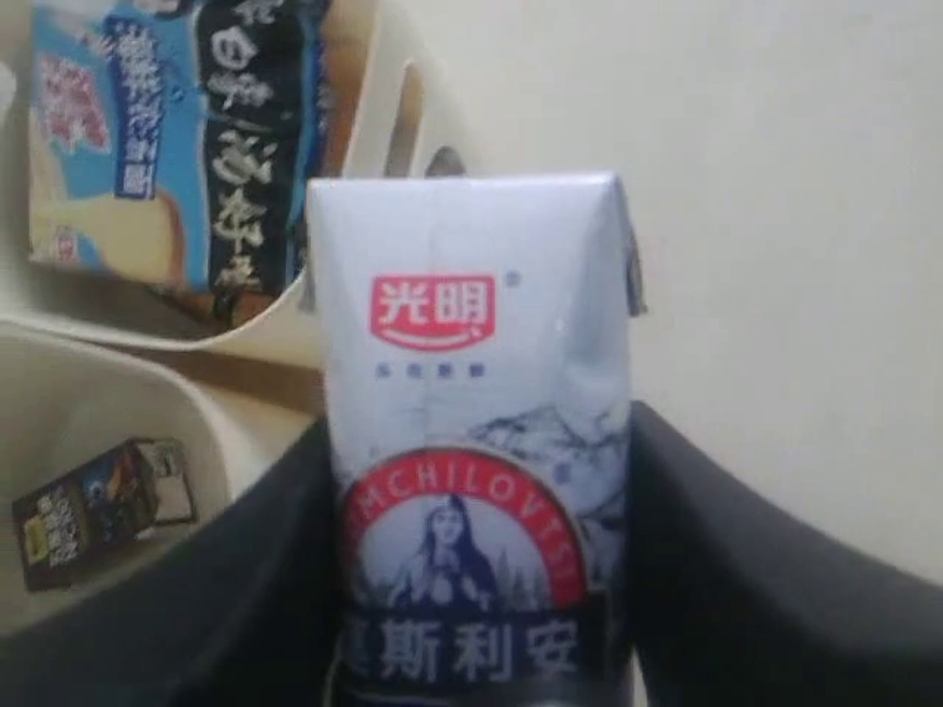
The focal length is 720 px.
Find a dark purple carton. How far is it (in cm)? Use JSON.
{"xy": [102, 510], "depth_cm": 38.6}
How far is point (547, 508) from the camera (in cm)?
9.2
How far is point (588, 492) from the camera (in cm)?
9.6
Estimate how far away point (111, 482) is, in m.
0.384
